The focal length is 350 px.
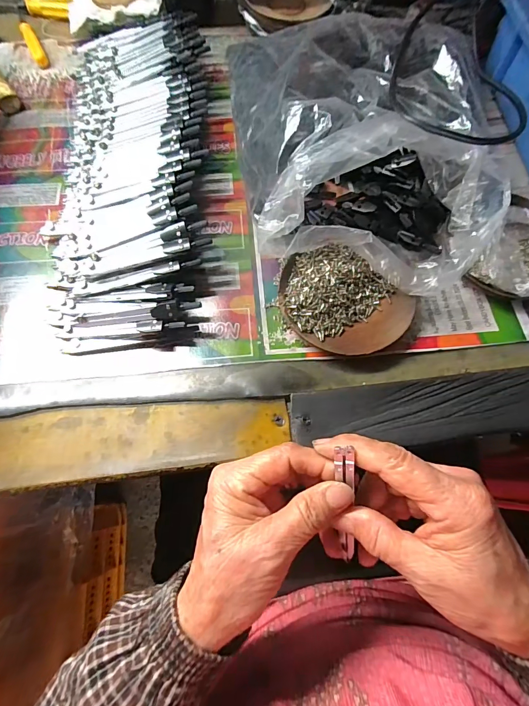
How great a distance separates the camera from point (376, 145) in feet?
0.90

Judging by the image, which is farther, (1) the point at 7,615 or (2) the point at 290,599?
(1) the point at 7,615

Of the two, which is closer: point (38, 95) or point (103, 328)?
point (103, 328)

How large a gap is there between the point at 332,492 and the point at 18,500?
1.593 ft

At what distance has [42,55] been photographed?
16.59 inches

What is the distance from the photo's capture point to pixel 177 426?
0.910 ft

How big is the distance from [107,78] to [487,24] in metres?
0.45

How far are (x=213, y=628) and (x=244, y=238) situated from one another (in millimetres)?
301

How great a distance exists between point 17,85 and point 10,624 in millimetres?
673

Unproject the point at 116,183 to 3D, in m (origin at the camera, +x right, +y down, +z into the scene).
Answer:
(-0.140, -0.160, 0.331)

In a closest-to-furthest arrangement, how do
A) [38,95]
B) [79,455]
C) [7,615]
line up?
[79,455], [38,95], [7,615]

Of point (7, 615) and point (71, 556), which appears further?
point (71, 556)

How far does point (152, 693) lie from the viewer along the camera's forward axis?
18.0cm

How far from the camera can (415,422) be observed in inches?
10.68

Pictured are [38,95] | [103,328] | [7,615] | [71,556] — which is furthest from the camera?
[71,556]

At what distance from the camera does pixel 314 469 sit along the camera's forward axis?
20.6 cm

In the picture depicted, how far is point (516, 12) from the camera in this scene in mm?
358

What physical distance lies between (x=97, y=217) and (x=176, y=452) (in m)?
0.23

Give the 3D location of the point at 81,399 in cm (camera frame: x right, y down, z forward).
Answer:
(-14.5, 3.7, 27.8)

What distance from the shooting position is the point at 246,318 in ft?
1.02

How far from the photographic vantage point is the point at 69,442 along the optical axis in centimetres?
27.0

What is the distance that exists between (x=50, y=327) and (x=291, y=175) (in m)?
0.24

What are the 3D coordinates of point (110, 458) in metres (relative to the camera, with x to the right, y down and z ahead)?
(-0.117, 0.080, 0.266)
